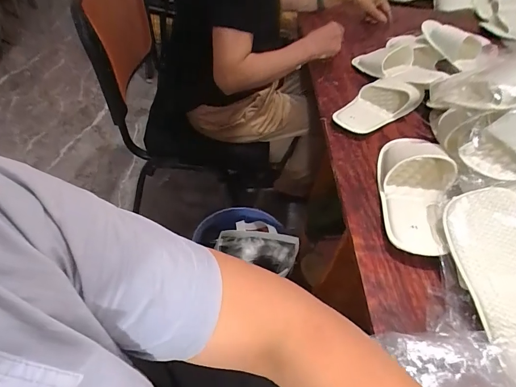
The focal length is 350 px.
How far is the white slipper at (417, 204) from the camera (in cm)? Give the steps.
Edges: (417, 138), (417, 254)
True span parallel to the image plane ≈ 18.1 cm
Span in the image = 254 − 138 = 116 px
Distance = focal length × true span / span in the image = 350 × 18.1 / 116 = 54.6 cm
